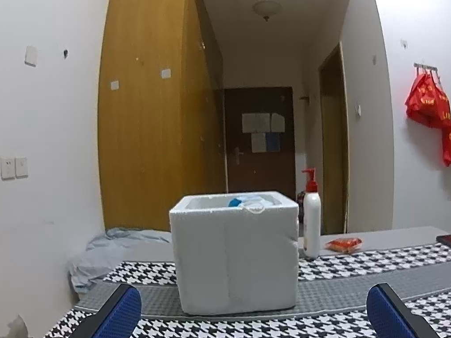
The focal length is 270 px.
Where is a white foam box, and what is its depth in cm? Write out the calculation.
Pixel: (234, 256)
Endpoints: (174, 256), (297, 250)
Span in pixels = sqrt((297 - 174)^2 + (256 - 250)^2) = 123 px
Real span: about 17.1 cm
Distance from the camera = focal length * real span / span in pixels = 270 * 17.1 / 123 = 37.5 cm
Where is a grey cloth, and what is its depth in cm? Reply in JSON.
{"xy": [116, 246], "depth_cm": 141.9}
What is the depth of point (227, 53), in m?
3.67
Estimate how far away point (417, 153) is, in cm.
145.2
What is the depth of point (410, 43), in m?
1.33
